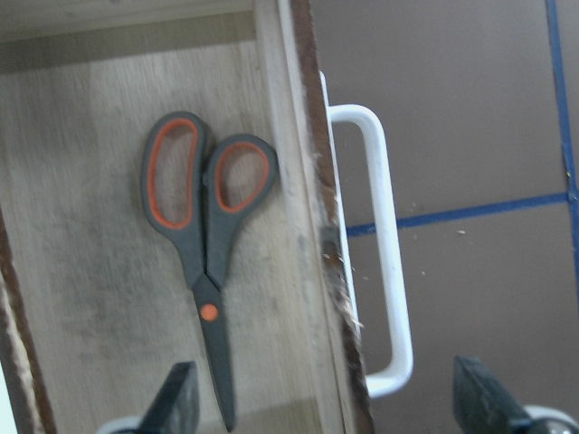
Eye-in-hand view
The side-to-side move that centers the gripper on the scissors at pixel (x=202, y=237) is 6.5 cm to the left.
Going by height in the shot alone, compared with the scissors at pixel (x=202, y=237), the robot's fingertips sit lower.
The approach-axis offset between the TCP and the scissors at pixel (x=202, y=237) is 9.0 cm.
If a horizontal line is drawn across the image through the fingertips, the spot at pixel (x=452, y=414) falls below it.
